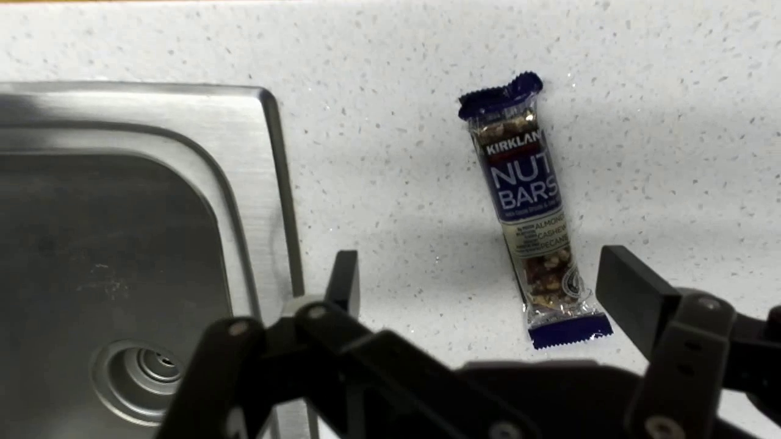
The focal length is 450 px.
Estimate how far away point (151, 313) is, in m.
0.453
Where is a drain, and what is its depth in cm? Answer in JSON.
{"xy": [134, 371], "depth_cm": 51.1}
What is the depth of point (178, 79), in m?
0.240
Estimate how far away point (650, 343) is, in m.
0.127
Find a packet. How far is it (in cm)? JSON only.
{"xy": [565, 316], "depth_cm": 26.3}
